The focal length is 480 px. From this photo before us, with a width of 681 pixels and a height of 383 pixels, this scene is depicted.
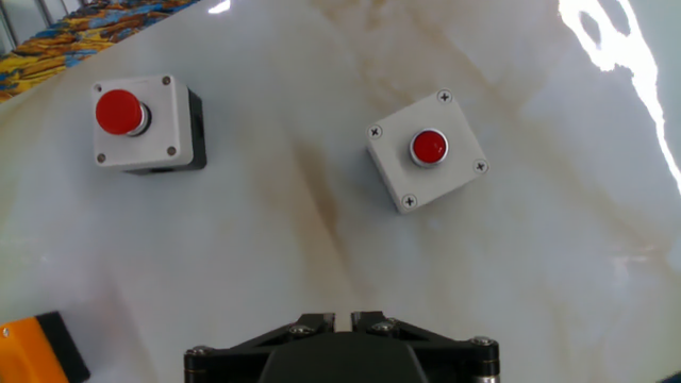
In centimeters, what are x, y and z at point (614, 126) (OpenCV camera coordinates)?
(25.1, -6.7, 44.9)

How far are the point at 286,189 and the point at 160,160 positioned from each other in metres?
0.117

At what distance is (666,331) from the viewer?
0.434 meters

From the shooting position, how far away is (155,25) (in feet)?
1.560

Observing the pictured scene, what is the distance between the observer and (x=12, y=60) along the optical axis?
1.572 ft

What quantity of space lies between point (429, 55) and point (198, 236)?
0.919 ft

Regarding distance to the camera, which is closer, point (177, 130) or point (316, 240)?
point (177, 130)

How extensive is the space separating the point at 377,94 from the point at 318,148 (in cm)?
7.7

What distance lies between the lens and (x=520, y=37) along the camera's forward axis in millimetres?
459

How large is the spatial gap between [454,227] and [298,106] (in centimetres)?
18.8

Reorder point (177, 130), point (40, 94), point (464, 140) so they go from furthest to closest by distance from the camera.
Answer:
point (40, 94) → point (177, 130) → point (464, 140)

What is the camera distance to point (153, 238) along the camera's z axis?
459 millimetres

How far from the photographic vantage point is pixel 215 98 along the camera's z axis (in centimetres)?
46.8

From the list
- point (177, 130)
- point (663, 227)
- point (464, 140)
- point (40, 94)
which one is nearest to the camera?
point (464, 140)

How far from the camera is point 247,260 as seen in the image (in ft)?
1.490

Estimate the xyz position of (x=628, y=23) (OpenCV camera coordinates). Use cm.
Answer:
(26.8, -16.5, 45.5)

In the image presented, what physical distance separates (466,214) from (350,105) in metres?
0.151

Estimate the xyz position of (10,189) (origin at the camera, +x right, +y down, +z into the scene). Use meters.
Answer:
(-0.326, -0.008, 0.469)

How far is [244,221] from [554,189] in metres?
0.292

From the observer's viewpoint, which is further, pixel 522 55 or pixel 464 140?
pixel 522 55

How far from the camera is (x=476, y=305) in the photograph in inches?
17.41

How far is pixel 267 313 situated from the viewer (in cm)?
44.9
